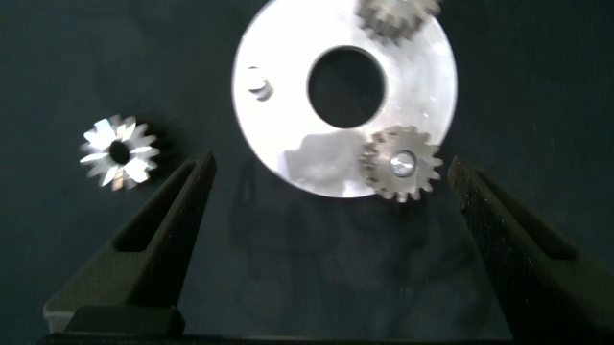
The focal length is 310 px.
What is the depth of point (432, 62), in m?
0.191
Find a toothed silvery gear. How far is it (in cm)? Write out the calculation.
Position in the image: (118, 148)
Edges: (114, 190), (124, 120)
Apparent span = sqrt((124 - 114)^2 + (190 - 120)^2) = 71 px
Physical span ≈ 4.1 cm
Depth = focal length * physical span / apparent span = 310 * 4.1 / 71 = 17.9 cm
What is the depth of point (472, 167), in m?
0.114
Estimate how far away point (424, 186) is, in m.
0.173
